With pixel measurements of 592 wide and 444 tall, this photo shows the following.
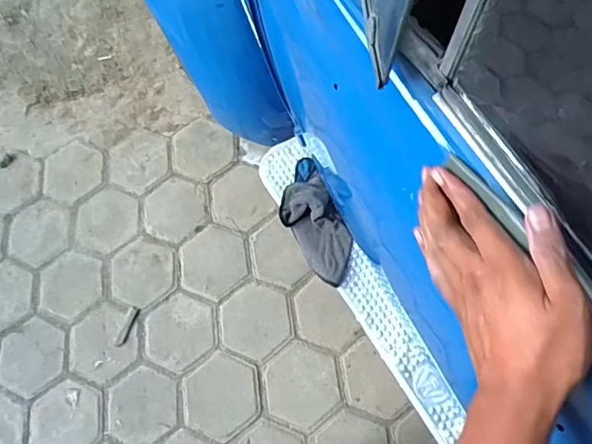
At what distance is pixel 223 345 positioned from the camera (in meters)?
1.30

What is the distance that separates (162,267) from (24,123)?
643 millimetres

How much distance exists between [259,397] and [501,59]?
108.3cm

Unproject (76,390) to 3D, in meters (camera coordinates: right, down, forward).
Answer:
(-0.579, 0.447, 1.313)

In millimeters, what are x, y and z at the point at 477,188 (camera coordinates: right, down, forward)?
(160, -30, 424)

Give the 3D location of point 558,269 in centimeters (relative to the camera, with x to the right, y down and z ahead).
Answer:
(19.4, 3.5, 35.1)

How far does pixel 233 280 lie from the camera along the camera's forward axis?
135.1 cm

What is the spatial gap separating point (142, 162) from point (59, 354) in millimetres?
572

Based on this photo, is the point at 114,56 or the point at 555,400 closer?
the point at 555,400

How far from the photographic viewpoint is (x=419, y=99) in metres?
0.47

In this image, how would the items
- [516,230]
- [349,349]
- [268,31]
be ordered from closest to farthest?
[516,230], [268,31], [349,349]

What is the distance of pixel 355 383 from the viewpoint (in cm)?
122.1

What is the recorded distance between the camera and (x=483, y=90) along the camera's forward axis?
40.5 centimetres

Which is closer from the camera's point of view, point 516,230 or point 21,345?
point 516,230

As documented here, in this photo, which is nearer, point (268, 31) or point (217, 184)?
point (268, 31)

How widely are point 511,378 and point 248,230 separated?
1067 millimetres

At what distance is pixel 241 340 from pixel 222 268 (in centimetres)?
20.5

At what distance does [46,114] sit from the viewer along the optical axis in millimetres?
1517

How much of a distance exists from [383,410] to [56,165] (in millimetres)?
1151

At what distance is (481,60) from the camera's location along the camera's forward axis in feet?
1.27

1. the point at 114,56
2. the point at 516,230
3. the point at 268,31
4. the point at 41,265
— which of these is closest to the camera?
the point at 516,230

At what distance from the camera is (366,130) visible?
565 millimetres

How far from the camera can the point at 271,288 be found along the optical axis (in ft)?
4.33
